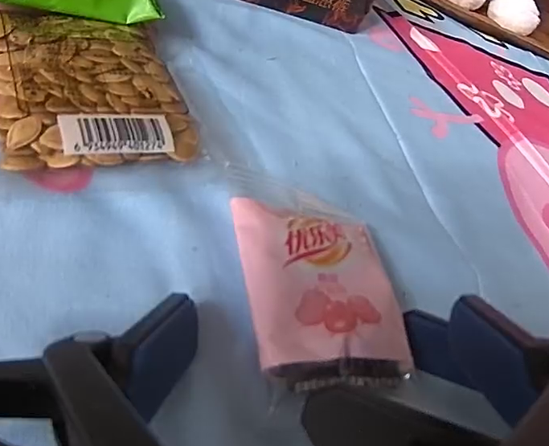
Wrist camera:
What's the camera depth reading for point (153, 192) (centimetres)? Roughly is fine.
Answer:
19
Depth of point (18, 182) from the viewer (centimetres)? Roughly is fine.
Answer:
17
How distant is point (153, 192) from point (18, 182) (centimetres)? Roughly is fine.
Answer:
4
